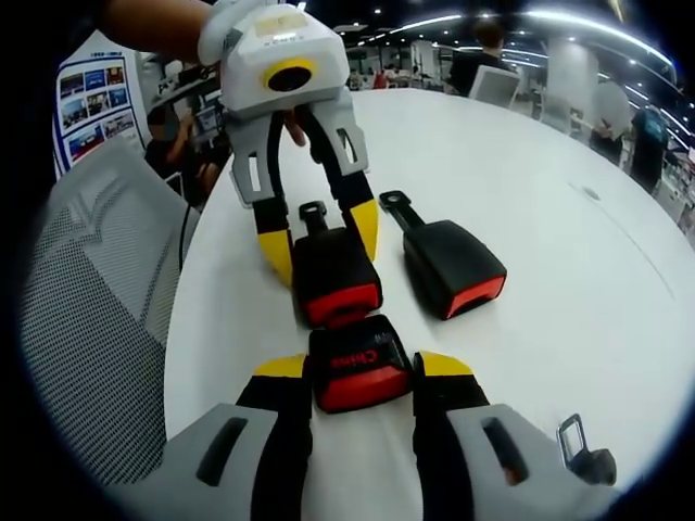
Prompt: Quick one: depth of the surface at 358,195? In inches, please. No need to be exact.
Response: about 6 inches

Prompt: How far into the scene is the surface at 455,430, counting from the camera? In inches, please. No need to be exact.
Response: about 2 inches

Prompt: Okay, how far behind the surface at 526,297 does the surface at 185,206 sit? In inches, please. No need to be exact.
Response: about 5 inches

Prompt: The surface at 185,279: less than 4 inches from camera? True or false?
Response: false

